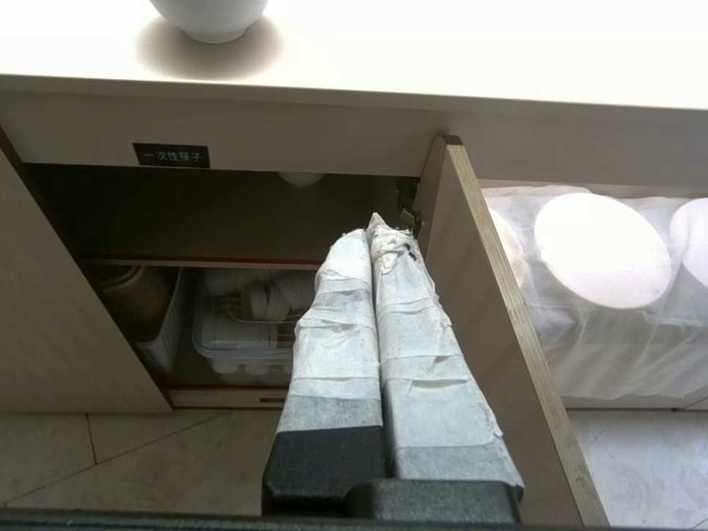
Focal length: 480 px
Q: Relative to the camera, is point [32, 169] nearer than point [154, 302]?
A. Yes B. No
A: A
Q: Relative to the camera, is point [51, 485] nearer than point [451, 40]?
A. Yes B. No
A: B
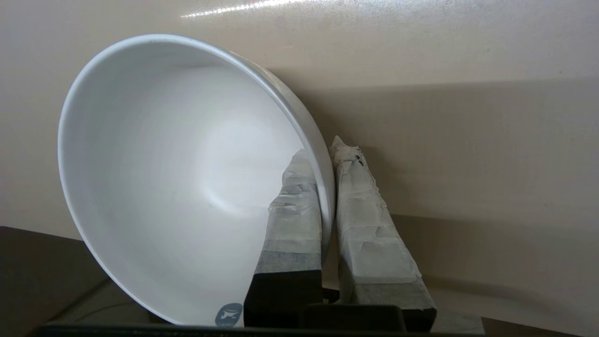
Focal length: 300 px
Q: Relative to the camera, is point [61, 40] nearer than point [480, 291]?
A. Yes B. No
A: B
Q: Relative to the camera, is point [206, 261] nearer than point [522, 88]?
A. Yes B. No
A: B
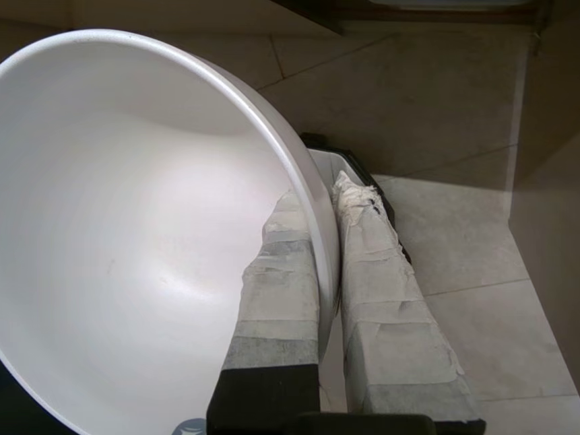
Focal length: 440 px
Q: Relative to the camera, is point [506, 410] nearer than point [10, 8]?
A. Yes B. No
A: B
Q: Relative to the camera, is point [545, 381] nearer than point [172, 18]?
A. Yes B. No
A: B
